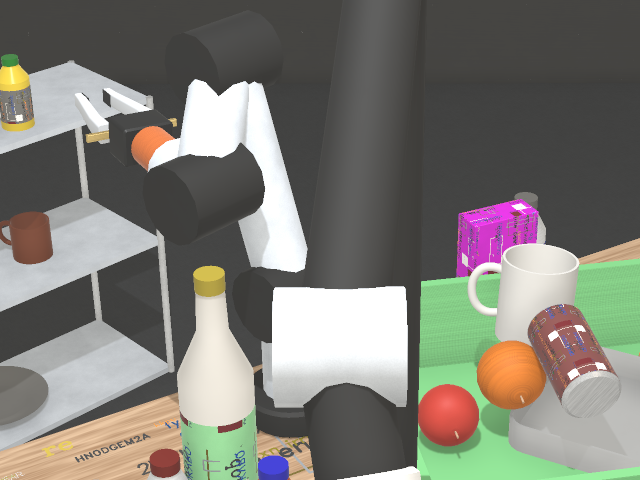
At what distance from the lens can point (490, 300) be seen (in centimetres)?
165.8

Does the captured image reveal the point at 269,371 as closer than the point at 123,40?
Yes

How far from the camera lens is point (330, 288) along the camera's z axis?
740 millimetres

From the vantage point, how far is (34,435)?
273.3cm

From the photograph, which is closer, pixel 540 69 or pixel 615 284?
pixel 615 284

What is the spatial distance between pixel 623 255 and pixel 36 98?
4.069 ft

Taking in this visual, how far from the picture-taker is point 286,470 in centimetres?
131.9

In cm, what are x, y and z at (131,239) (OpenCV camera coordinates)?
(-38.4, -0.1, 278.3)

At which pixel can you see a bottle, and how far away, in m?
(216, 392), 1.324 m

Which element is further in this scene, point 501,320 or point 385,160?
point 501,320

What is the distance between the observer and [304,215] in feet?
11.692

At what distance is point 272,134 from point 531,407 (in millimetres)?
450

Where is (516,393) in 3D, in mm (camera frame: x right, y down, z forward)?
(217, 169, 1509)

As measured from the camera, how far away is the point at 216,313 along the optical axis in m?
1.308

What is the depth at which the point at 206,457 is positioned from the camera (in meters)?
1.361

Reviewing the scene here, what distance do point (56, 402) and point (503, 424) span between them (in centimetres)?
145.6

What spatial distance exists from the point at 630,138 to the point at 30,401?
6.502 ft

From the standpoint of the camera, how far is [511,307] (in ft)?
5.104
